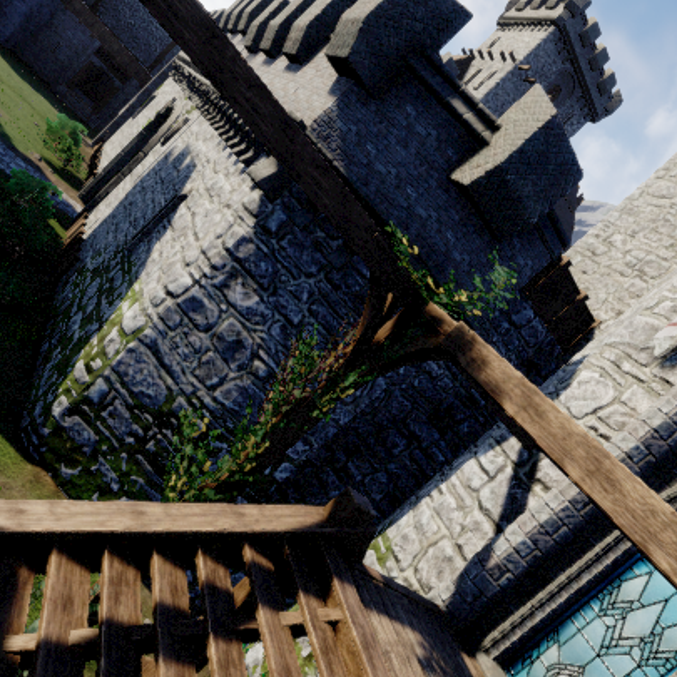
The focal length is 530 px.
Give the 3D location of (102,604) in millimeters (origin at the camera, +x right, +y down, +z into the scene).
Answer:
(-1797, 2057, 4138)

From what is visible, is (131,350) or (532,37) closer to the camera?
(131,350)

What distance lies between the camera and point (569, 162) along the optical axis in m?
9.11

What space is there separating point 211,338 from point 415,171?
197 inches

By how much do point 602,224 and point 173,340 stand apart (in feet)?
39.8

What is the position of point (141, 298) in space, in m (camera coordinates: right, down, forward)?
(-4.11, -0.79, 11.98)

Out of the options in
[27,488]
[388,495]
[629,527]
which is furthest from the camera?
[388,495]

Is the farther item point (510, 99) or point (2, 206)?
point (510, 99)

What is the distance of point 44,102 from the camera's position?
122 ft

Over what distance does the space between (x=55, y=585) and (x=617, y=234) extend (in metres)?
15.1

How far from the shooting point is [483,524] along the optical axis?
796 cm

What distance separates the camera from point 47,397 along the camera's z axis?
11.9m

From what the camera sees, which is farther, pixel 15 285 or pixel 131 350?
pixel 15 285

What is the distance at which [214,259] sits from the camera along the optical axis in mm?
11079

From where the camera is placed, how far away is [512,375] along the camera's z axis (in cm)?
472

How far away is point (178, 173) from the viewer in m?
17.5

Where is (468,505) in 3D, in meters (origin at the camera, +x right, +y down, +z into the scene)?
(2.14, 2.74, 8.34)

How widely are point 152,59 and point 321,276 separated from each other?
48.5m

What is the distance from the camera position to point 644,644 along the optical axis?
18.9ft

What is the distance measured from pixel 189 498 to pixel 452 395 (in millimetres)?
7710

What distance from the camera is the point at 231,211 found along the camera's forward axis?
38.3ft

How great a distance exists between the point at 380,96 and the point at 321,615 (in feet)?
28.8

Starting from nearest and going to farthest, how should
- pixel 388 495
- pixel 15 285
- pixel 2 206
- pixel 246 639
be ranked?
pixel 246 639 → pixel 388 495 → pixel 15 285 → pixel 2 206
